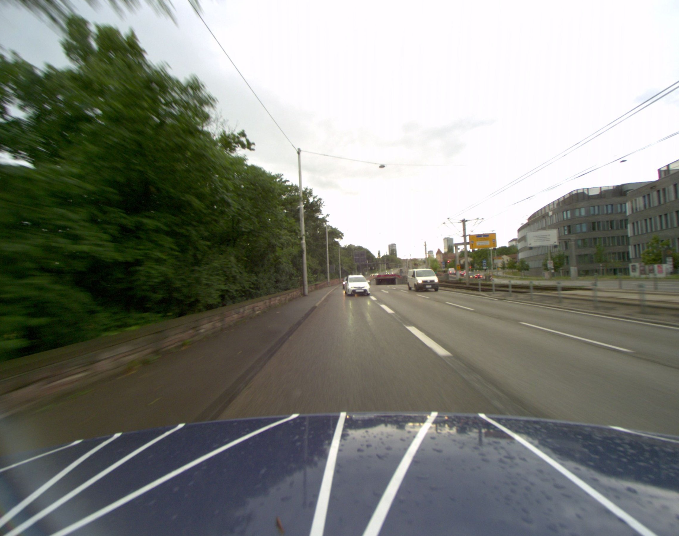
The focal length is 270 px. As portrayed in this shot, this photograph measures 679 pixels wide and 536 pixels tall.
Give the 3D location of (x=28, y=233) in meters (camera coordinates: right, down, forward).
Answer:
(-4.86, -0.54, 4.33)

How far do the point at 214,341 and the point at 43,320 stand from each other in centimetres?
315

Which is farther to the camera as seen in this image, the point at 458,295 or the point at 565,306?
the point at 458,295

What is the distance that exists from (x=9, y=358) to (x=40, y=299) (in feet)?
2.68

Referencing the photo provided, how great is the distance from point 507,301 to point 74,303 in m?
16.6

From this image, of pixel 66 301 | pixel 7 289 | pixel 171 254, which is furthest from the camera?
pixel 171 254

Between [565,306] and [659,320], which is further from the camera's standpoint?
[565,306]

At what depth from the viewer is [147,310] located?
662 cm

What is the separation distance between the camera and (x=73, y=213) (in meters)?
4.97

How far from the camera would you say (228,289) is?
10.5 metres

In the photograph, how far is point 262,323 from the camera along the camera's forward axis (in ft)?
30.9

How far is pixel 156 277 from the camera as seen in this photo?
6.30 m

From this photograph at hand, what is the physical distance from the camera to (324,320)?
10344mm

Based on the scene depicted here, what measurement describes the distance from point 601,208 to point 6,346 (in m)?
87.2

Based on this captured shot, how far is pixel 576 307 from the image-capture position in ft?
35.8

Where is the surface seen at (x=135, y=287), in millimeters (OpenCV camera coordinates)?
(-4464, 441, 5964)

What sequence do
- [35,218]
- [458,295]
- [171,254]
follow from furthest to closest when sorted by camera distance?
1. [458,295]
2. [171,254]
3. [35,218]

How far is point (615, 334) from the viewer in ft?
22.4

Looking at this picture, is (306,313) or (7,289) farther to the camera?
(306,313)

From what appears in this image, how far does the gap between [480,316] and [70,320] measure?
37.9ft

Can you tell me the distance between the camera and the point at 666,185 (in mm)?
37352

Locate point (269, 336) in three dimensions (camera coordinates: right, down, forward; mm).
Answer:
(-1917, 1882, 7354)

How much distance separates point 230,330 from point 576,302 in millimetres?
14531
